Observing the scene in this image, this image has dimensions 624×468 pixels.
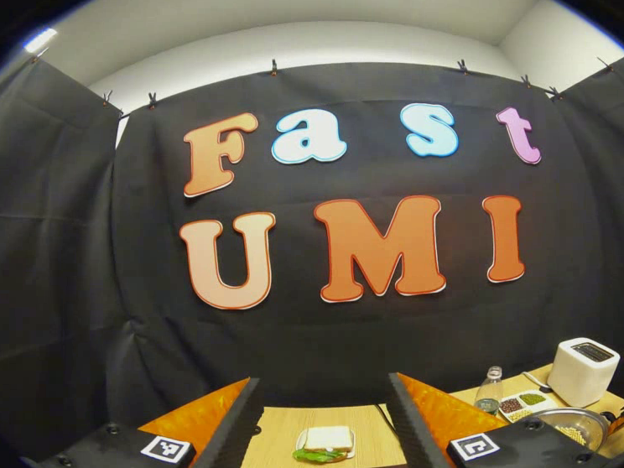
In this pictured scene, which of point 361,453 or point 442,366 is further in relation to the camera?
point 442,366

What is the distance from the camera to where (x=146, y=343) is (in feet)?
2.10

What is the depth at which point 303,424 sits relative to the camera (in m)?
0.52

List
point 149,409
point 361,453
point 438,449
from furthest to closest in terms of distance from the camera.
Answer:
point 149,409
point 361,453
point 438,449

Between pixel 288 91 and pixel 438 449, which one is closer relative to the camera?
pixel 438 449

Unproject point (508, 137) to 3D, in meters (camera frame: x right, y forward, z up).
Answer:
(0.582, 0.596, 0.352)

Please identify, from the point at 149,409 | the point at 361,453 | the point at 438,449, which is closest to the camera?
the point at 438,449

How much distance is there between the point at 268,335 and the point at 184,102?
88.8 centimetres

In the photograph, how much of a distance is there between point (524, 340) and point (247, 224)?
0.90 metres

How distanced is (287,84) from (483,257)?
0.79 metres

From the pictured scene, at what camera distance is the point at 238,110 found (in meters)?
0.71

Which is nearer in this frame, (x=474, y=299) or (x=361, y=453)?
(x=361, y=453)

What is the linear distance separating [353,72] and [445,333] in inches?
35.43

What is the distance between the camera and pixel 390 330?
612 millimetres

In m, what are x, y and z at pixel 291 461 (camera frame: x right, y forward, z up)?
(-0.048, 0.360, -0.531)

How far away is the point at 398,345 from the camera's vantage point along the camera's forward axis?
60.8cm

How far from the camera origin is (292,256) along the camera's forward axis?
644 mm

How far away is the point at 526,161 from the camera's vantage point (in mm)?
582

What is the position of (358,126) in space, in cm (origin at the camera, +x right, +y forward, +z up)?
(12.0, 65.3, 32.7)

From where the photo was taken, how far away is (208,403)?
0.09 meters

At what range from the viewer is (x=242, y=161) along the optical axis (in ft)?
2.24

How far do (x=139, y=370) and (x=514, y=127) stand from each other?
143.9 centimetres

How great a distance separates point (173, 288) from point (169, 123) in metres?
0.61
